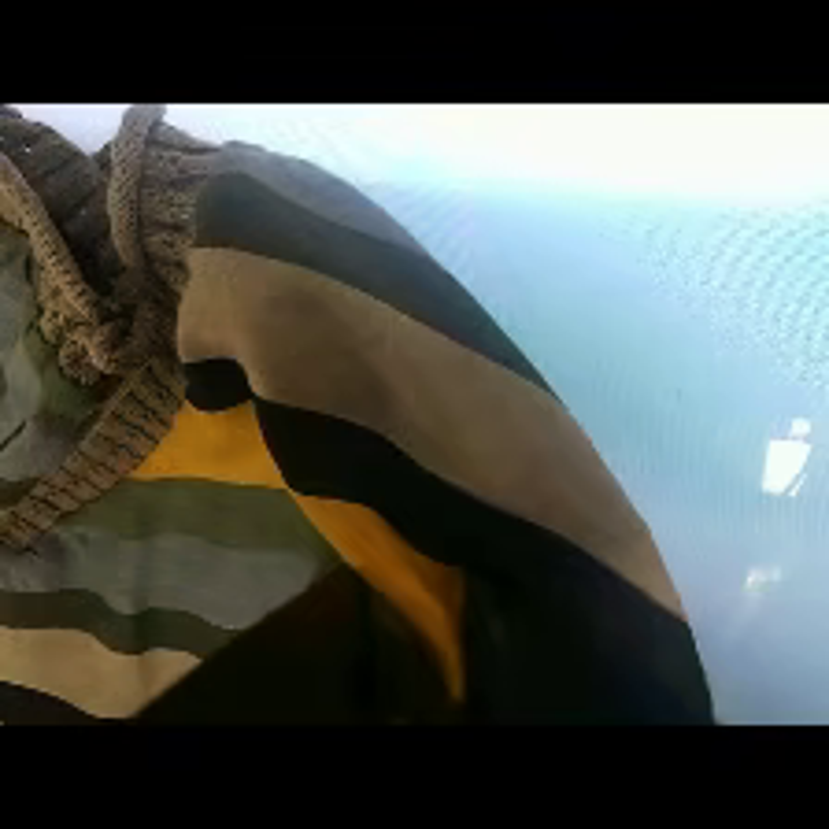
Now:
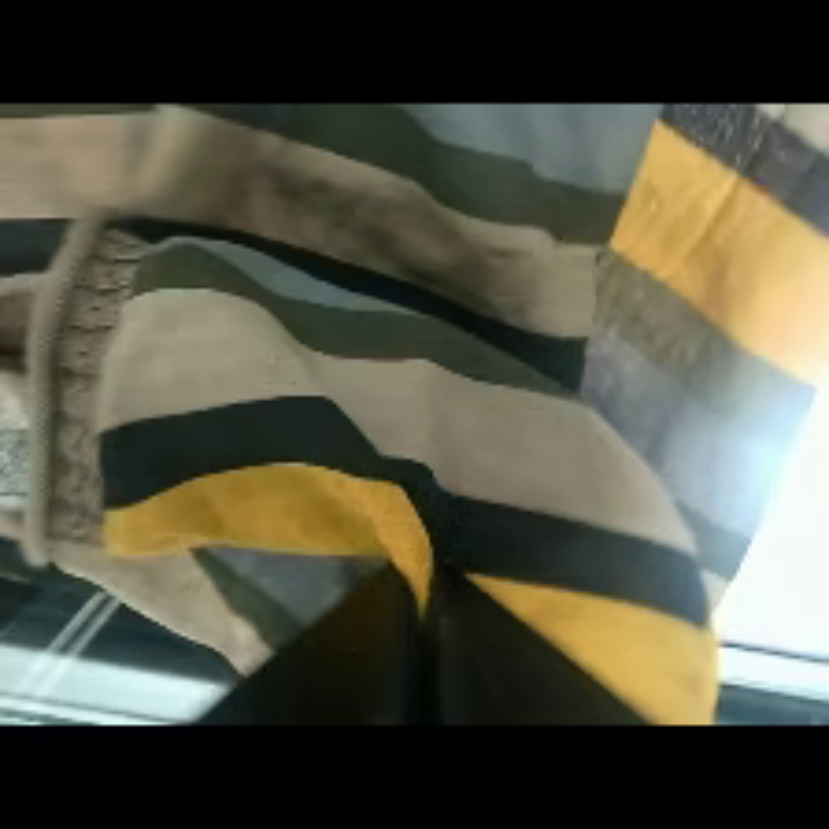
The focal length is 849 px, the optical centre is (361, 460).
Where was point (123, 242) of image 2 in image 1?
out of view
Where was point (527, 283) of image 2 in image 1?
out of view
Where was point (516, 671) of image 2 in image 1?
on the gripper
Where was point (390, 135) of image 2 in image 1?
out of view
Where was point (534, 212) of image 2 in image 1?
out of view
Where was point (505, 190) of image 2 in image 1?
out of view
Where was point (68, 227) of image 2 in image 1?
out of view
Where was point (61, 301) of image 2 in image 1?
out of view
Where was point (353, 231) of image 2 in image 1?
out of view
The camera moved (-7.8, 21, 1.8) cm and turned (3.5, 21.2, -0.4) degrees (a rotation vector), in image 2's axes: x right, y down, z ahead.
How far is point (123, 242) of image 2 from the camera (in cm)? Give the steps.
Same point in image 1: out of view, so can't triangulate
Estimated depth ≈ 20.2 cm
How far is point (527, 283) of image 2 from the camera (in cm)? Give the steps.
Same point in image 1: out of view, so can't triangulate
Estimated depth ≈ 18.7 cm
